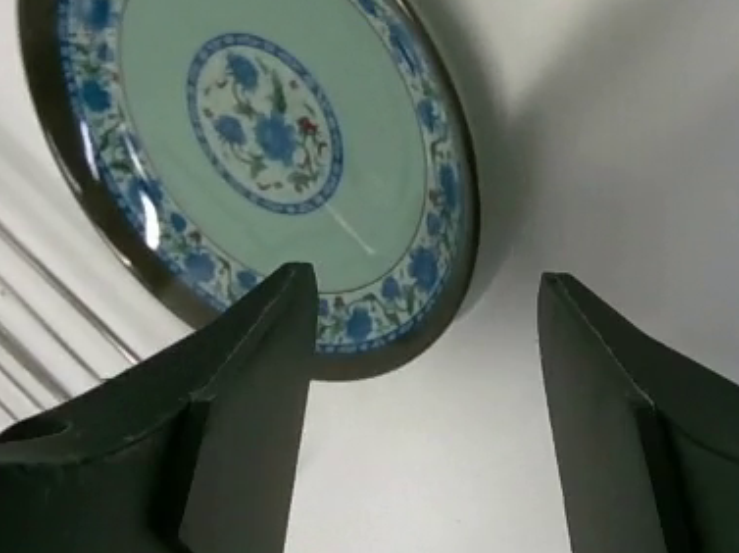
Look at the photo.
Query: If a pan meant to centre the teal plate near (249, 108) went the wrong way, which edge of the view would the teal plate near (249, 108) drift toward, right or left?
a) right
b) left
Result: b) left
Query: If the teal plate near (249, 108) is the target, which direction of camera turn would correct the aim, right or left?
a) right
b) left
Result: b) left
